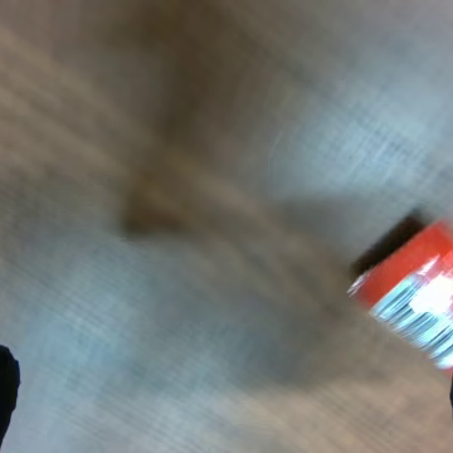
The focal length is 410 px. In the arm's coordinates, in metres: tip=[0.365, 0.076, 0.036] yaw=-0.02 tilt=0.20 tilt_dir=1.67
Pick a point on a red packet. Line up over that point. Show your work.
Red packet: pixel (427, 288)
Spot straight below the gripper: (229, 295)
Gap right in the picture ≈ 0.061 m
Gap up in the picture ≈ 0.007 m
Picture right, in the arm's axes = (cos(yaw), sin(yaw)) = (cos(-0.02), sin(-0.02)) = (1.000, -0.020)
Picture up, in the arm's axes = (-sin(yaw), cos(yaw)) = (0.020, 1.000)
Move = gap right × picture right + gap up × picture up = 0.061 × (1.000, -0.020) + 0.007 × (0.020, 1.000) = (0.061, 0.006) m
New position = tip + move = (0.365, 0.076) + (0.061, 0.006) = (0.426, 0.082) m
Distance to move = √(0.061² + 0.006²) = 0.061 m
Lined up already (within 0.02 m)? 0.061 ≥ 0.02, so no
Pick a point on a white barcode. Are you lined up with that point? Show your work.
White barcode: pixel (438, 332)
Spot straight below the gripper: (229, 295)
Gap right in the picture ≈ 0.067 m
Gap up in the picture ≈ -0.008 m
Picture right, in the arm's axes = (cos(yaw), sin(yaw)) = (cos(-0.02), sin(-0.02)) = (1.000, -0.020)
Picture up, in the arm's axes = (-sin(yaw), cos(yaw)) = (0.020, 1.000)
Move = gap right × picture right + gap up × picture up = 0.067 × (1.000, -0.020) + (-0.008) × (0.020, 1.000) = (0.067, -0.009) m
New position = tip + move = (0.365, 0.076) + (0.067, -0.009) = (0.432, 0.067) m
Distance to move = √(0.067² + (-0.009)²) = 0.068 m
Lined up (within 0.02 m)? 0.068 ≥ 0.02, so no
